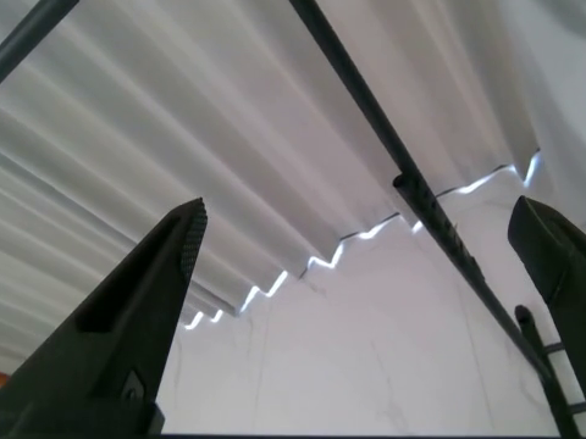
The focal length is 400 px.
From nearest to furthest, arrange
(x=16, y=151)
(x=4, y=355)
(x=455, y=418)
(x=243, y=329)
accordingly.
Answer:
(x=455, y=418) → (x=16, y=151) → (x=243, y=329) → (x=4, y=355)

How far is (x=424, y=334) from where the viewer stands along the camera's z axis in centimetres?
119.6

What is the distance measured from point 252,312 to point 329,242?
491 mm

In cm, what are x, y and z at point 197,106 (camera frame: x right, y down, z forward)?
(-28.9, -34.5, 123.7)

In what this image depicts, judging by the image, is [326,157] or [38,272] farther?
[38,272]

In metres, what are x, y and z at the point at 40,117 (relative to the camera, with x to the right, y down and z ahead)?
(-0.761, -0.310, 1.259)

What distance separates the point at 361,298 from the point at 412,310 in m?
0.22

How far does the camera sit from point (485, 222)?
4.263 ft

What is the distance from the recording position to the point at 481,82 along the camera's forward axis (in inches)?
42.99

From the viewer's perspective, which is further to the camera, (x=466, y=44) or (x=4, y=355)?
(x=4, y=355)

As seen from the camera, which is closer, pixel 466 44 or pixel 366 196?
pixel 466 44

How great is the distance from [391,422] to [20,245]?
5.087 ft

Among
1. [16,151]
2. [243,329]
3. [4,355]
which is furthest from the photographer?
[4,355]

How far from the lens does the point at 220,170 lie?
54.34 inches

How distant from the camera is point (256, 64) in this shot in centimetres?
113.6

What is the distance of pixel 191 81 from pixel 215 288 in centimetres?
91.6

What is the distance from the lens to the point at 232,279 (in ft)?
5.75

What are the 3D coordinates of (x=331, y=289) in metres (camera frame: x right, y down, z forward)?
(0.156, 0.280, 1.571)

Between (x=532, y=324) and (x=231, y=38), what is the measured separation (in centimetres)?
111.2

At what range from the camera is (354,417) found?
1171mm

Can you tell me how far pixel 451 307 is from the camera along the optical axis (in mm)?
1192

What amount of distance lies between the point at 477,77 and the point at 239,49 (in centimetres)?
67.4

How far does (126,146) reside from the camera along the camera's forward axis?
131.3cm
